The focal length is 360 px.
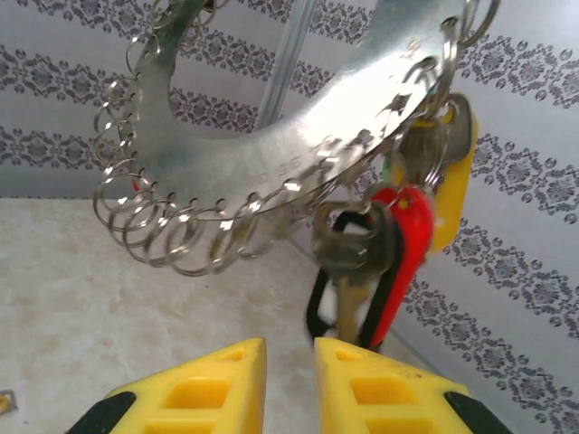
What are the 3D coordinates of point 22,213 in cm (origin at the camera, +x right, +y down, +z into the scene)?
(-44.3, -1.2, 58.3)

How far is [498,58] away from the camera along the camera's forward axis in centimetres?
54.8

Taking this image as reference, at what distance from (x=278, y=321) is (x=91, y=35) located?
586mm

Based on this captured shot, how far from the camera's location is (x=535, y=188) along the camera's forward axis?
51.6 centimetres

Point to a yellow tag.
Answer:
[452, 194]

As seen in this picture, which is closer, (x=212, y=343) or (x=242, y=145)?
(x=242, y=145)

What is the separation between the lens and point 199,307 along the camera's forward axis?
21.04 inches

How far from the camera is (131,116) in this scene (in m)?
0.142

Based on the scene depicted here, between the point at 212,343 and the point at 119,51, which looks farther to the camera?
the point at 119,51

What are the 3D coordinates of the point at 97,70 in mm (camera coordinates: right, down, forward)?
(-353, -275, 646)

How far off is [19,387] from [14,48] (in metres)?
0.519

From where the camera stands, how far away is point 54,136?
0.659 m

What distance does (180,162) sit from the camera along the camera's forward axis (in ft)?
0.398

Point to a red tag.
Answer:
(414, 231)

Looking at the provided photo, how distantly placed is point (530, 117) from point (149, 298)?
24.33 inches

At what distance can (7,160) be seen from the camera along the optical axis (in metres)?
0.633

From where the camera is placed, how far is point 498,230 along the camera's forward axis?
552 mm

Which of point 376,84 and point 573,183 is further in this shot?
point 573,183

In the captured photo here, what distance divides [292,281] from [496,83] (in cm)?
47.8
